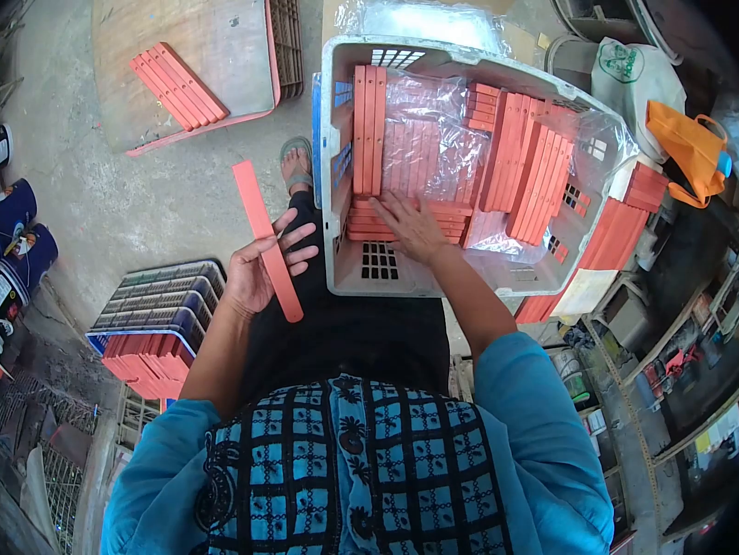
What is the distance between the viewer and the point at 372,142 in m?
0.42

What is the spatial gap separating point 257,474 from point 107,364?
42.68 inches

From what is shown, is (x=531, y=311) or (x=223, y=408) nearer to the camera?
(x=223, y=408)

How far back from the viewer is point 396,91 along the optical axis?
0.41 m

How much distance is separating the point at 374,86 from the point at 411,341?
0.41 meters

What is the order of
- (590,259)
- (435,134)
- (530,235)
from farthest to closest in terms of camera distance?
(590,259), (530,235), (435,134)

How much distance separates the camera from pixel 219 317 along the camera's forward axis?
313 millimetres

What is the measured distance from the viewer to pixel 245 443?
0.502ft

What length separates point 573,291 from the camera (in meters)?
0.72

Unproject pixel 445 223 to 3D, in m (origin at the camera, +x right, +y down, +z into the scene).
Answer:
(0.146, -0.103, 0.527)

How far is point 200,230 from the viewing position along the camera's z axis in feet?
3.00

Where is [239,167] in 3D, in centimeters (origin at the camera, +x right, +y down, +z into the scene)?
(-15.8, -13.7, 30.6)

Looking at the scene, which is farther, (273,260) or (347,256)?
(347,256)

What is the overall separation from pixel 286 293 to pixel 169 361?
2.077 ft

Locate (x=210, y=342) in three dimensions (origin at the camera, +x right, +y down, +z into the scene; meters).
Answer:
(-0.192, 0.078, 0.299)

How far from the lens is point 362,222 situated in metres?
0.53

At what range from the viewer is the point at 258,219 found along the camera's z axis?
1.090ft

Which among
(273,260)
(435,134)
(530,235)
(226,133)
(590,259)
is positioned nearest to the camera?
(273,260)

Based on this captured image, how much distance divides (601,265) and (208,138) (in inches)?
49.96

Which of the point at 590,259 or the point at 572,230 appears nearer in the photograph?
the point at 572,230

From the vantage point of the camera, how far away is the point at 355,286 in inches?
19.03

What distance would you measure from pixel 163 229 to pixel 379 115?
94.0 cm

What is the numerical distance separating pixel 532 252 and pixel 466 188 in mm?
210
